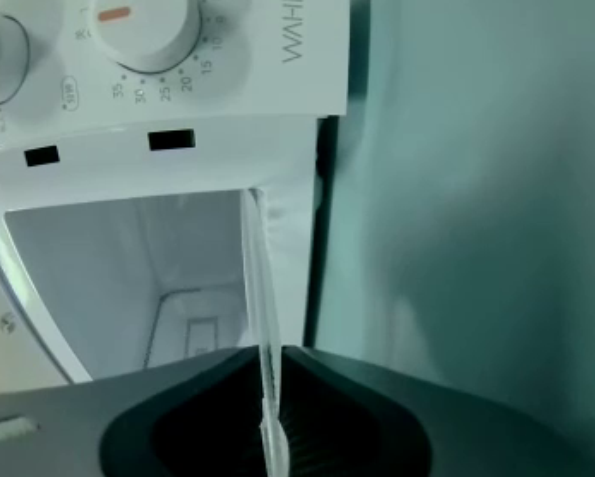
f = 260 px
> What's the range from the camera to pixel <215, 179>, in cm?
I'd estimate 13.3 centimetres.
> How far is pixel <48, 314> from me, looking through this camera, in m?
Around 0.152 metres.
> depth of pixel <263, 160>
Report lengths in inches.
I'd estimate 5.3 inches.
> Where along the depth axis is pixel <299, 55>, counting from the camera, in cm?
About 10.6 centimetres from the camera.
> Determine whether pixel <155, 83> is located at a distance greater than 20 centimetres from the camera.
No.
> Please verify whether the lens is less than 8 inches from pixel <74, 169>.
Yes.
